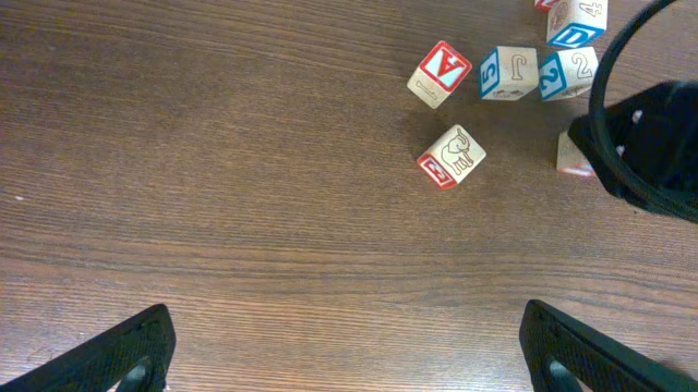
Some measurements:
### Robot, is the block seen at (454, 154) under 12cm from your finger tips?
No.

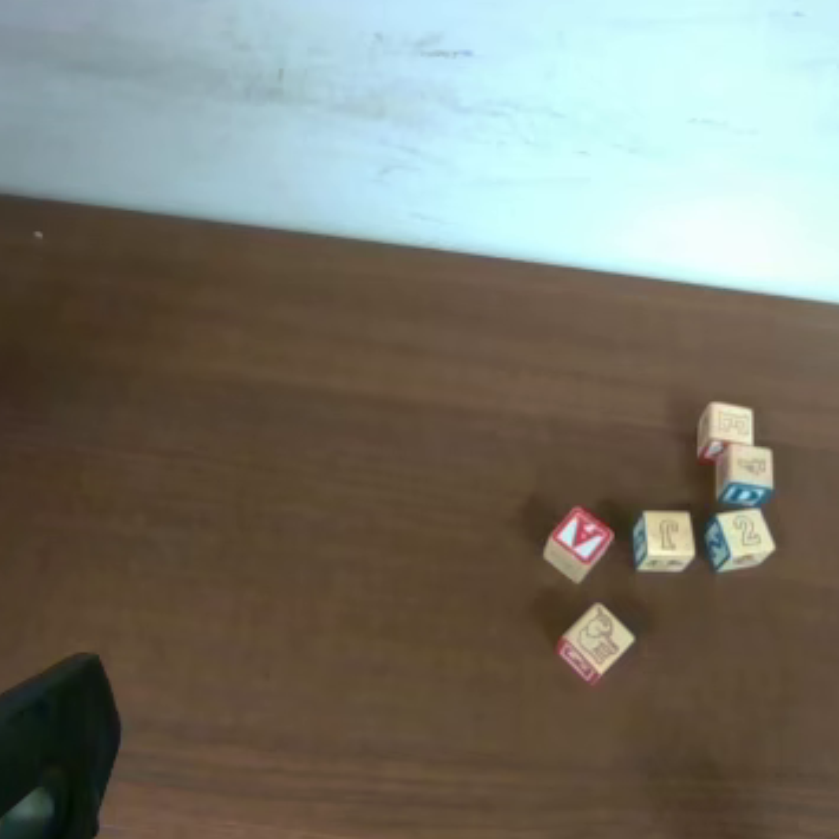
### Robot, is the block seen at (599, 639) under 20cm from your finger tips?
No.

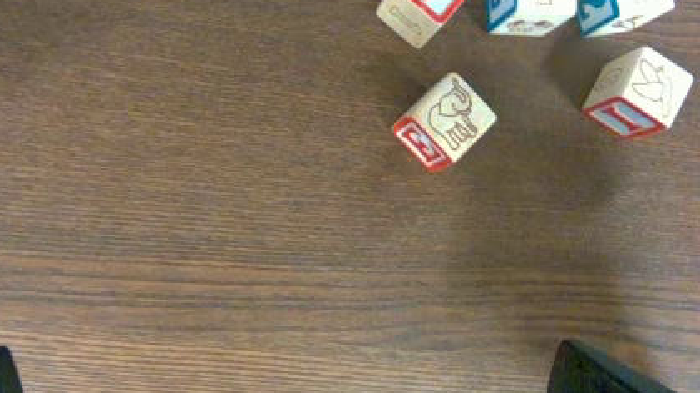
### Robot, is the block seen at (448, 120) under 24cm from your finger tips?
Yes.

